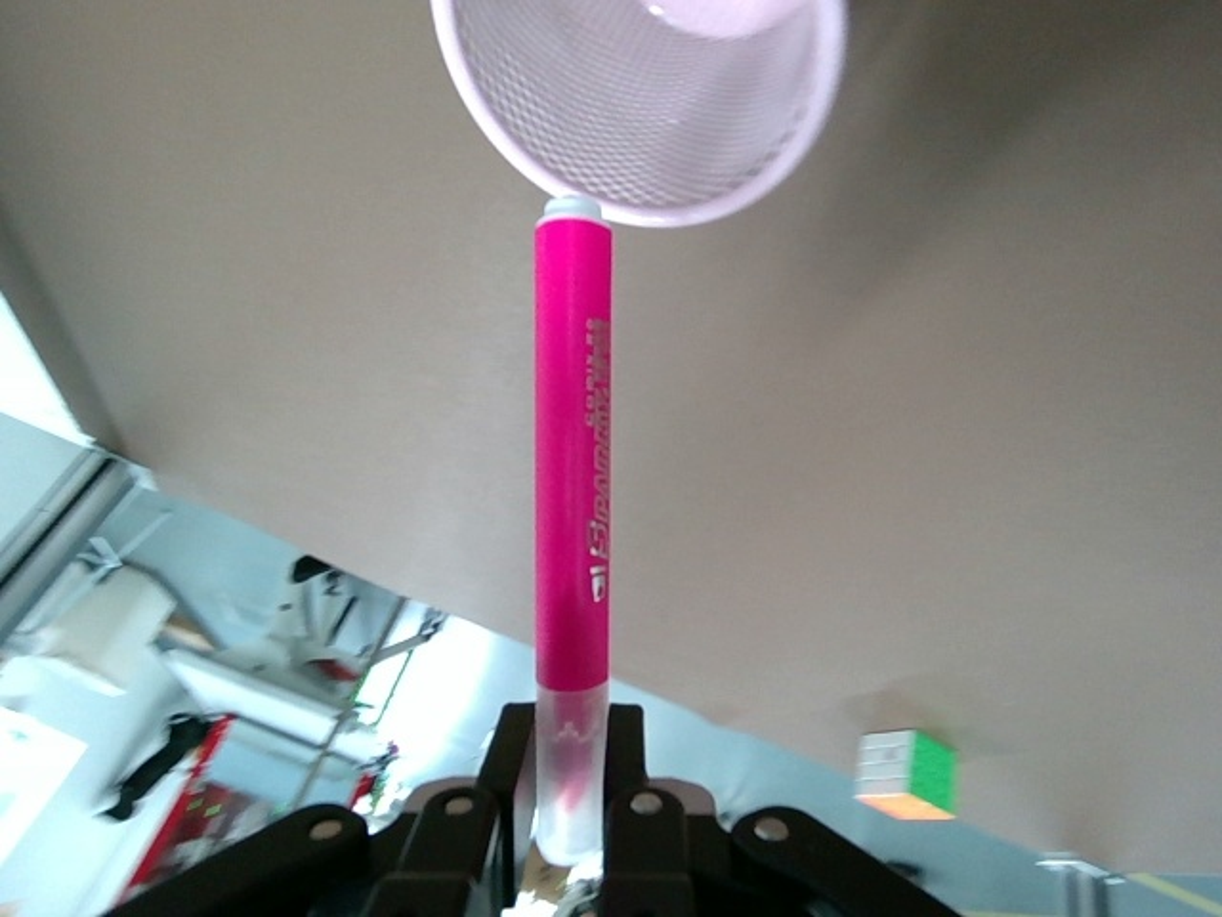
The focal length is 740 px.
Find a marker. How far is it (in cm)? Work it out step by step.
Position in the image: (575, 459)
Edges: (572, 199), (572, 860)
Span in pixels = 860 − 199 = 661 px
Actual span ≈ 12.5 cm
Depth = focal length × actual span ÷ span in pixels = 740 × 12.5 ÷ 661 = 14.0 cm
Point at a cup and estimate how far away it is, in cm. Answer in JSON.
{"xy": [642, 104], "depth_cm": 20.5}
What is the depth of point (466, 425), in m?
0.459
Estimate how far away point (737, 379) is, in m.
0.355
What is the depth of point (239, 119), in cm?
30.9
